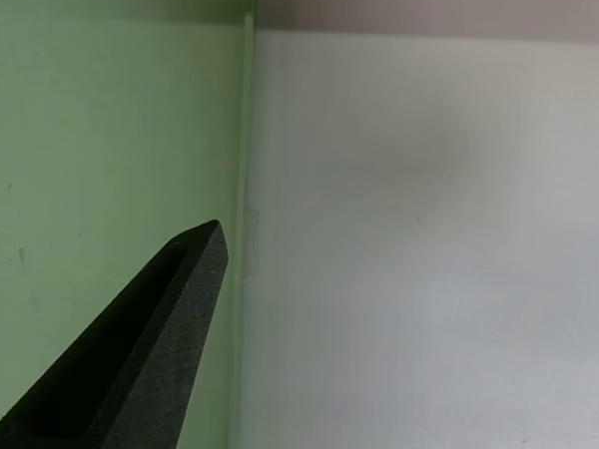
Given point column 122, row 300 and the green tray at column 72, row 105, return the one closer to the camera. -> point column 122, row 300
What's the distance to point column 86, row 5 from the camera position, in millimeters? Roughly is fine. Leave out the unit. -> 334
From where this photo was taken, how far away is point column 9, row 373, in millimeters? Roughly is fine. Leave out the unit. -> 328
Checking: how far is point column 370, row 163 from my camera right now, in millimeters? Roughly is fine. Leave out the unit. -> 301
Find the real distance, not the image one, between the green tray at column 72, row 105 and point column 370, row 163. Measure in millimeters. Roughly is fine. Leave out the unit. -> 144
